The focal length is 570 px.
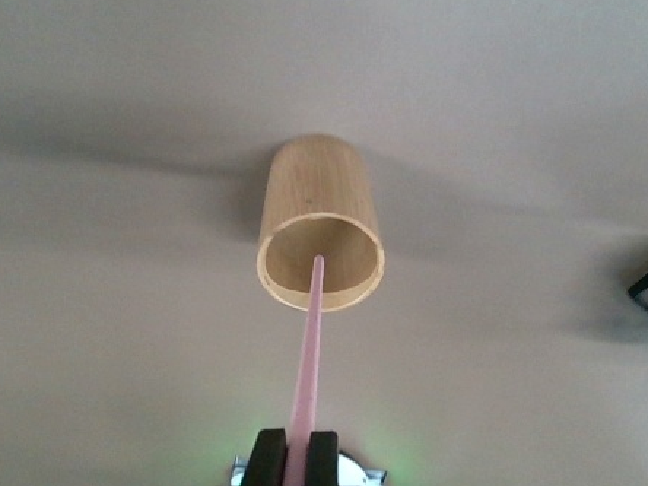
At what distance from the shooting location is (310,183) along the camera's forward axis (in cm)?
37.7

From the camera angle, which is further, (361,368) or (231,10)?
(361,368)

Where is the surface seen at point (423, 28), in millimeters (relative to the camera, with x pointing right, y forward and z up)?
(72, 407, 154)

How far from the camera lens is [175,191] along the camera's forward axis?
0.476 meters

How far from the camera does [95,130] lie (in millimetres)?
447

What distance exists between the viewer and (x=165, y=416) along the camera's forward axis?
2.051 ft

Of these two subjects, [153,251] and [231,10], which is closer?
[231,10]

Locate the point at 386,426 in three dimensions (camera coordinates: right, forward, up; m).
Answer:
(0.071, 0.638, -0.210)

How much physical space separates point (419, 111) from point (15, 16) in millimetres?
300

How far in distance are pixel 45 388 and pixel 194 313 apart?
0.657 ft

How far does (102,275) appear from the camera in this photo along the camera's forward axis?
0.521 metres

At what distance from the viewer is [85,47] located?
16.25 inches

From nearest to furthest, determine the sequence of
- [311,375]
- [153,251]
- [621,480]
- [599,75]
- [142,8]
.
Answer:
[311,375] < [142,8] < [599,75] < [153,251] < [621,480]

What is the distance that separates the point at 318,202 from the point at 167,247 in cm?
20.7

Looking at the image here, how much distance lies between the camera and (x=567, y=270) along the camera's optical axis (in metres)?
0.523

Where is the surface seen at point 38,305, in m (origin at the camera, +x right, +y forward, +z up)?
(-0.272, 0.540, -0.060)

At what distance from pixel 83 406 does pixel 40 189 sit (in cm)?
26.6

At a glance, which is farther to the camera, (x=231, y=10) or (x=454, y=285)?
(x=454, y=285)

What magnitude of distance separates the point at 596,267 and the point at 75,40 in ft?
1.571

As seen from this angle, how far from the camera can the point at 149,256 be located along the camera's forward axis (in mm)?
511

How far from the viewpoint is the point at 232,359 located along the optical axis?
1.901 ft

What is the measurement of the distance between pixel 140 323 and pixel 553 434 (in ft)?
1.573

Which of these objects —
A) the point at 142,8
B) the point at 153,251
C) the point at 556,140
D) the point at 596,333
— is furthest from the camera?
the point at 596,333
